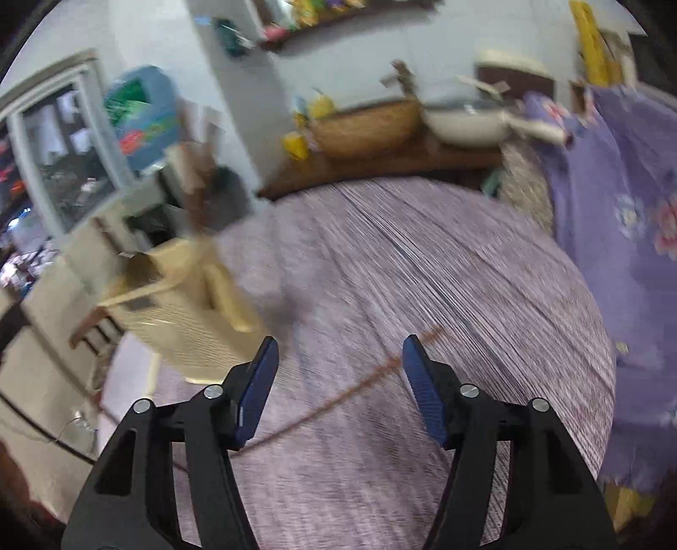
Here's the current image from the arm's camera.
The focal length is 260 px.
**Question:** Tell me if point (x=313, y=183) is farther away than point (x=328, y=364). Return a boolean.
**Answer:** true

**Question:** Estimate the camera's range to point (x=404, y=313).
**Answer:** 27.1 cm

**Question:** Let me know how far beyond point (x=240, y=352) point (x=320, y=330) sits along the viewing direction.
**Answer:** 7.5 cm

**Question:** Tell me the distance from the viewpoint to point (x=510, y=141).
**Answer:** 50.3 cm

